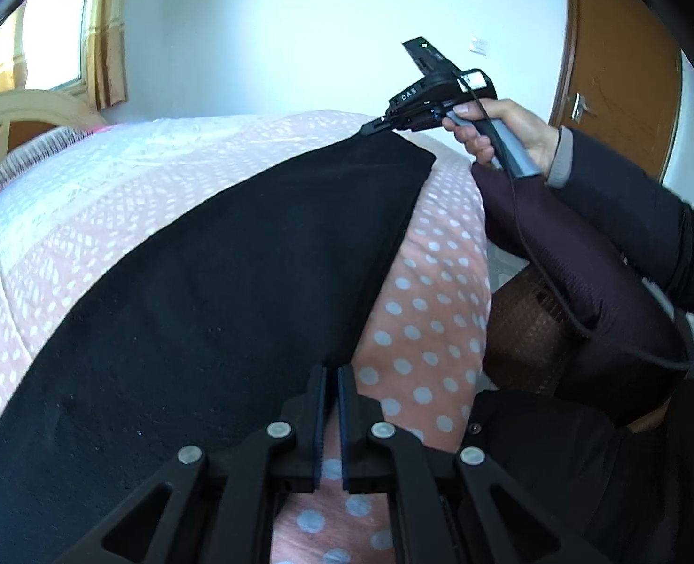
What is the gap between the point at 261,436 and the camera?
68mm

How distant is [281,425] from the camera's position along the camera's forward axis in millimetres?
73

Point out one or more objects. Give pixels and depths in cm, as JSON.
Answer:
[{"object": "flat black fabric pants", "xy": [228, 281], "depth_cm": 15.9}]

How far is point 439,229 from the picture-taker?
0.262 meters

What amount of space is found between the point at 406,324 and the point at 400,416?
59 millimetres

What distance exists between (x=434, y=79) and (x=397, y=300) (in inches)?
10.24

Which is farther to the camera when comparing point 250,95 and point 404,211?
point 250,95

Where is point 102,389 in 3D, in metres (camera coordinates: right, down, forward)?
(-0.119, 0.050, 0.095)

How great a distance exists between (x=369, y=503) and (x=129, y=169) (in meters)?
0.545

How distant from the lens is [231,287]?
15.6 centimetres

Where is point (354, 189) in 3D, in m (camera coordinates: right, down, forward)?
(0.008, -0.088, 0.264)

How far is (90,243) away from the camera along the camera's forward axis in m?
0.201

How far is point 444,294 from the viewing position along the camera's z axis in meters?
0.197

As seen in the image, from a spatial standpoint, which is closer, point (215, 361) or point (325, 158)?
point (215, 361)

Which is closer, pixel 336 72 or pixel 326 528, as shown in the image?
pixel 326 528

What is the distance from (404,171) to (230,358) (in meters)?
0.294

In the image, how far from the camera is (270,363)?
5.05 inches

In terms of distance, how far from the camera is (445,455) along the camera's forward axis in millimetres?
66
